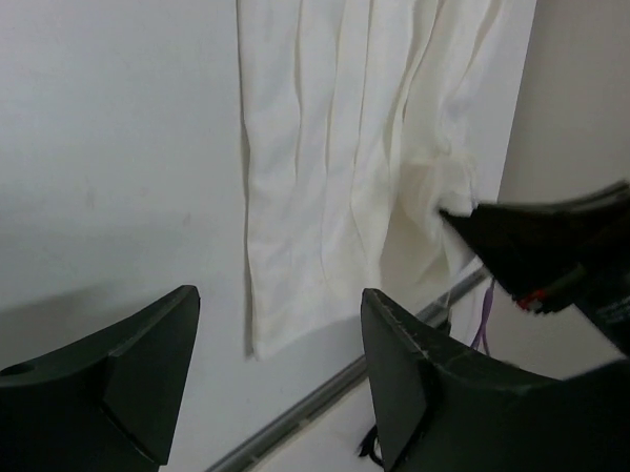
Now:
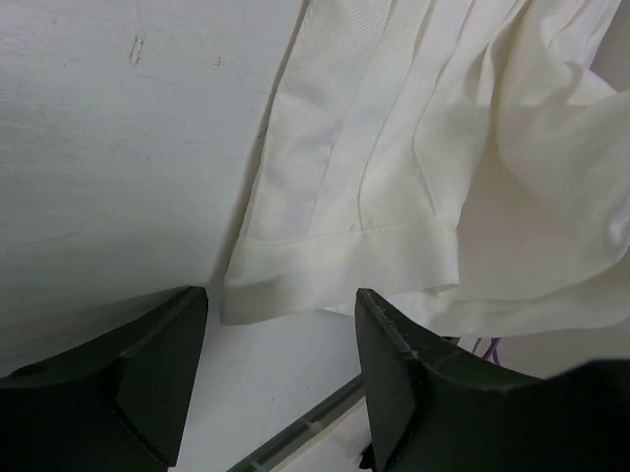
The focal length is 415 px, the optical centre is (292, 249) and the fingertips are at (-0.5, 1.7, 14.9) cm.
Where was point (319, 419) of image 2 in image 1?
[309, 417]
